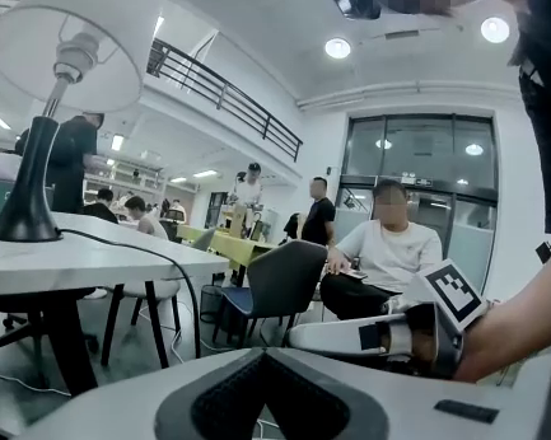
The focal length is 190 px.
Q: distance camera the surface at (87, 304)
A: approx. 98 cm
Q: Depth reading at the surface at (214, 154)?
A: approx. 431 cm
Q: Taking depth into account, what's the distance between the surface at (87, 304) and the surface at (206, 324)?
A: approx. 97 cm
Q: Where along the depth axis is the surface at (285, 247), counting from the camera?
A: approx. 79 cm
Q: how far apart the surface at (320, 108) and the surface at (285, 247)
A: approx. 550 cm
